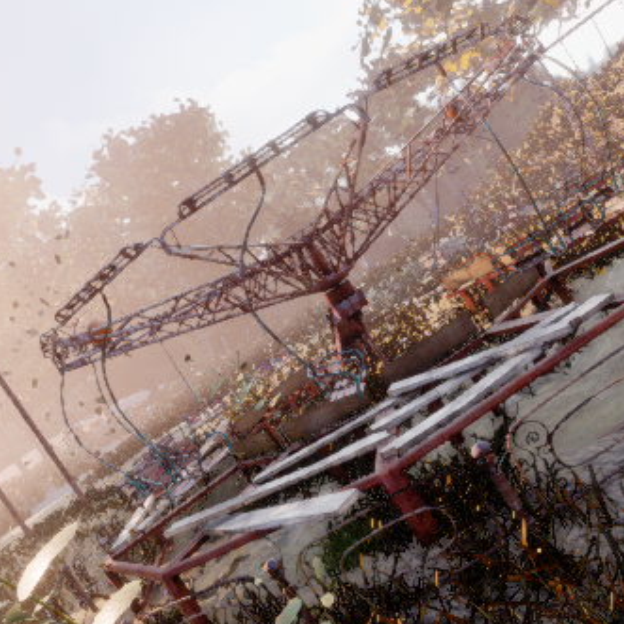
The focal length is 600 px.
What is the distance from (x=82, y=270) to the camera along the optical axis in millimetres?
73699

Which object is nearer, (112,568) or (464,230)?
(112,568)

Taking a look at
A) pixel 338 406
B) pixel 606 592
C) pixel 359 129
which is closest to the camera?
pixel 606 592

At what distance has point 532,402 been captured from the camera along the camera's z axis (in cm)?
856

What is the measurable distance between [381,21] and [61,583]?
33865 millimetres

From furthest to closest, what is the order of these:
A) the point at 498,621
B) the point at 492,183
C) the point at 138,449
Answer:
the point at 492,183 → the point at 138,449 → the point at 498,621

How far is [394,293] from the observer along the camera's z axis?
33328 millimetres

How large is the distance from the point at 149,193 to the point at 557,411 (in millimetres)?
68205

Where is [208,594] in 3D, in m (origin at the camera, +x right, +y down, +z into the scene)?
(-1.42, 3.88, 8.03)

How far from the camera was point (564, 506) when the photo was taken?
4.46 meters

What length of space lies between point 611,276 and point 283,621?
8.57m

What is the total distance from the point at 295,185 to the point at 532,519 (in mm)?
72640

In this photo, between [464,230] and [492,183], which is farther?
[492,183]

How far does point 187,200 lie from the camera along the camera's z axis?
657cm

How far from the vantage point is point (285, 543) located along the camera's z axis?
26.4ft

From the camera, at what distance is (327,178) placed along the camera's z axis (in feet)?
253

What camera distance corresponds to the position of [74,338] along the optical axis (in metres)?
8.26

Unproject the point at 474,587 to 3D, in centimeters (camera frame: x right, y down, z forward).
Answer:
(120, 205, 436)

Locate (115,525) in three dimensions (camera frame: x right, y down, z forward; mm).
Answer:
(-4751, 5198, 14338)

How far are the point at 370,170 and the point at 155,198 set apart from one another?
84.5 ft

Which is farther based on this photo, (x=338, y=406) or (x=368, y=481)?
(x=338, y=406)

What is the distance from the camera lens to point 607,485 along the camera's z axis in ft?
16.2

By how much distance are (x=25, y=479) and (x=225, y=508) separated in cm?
5250
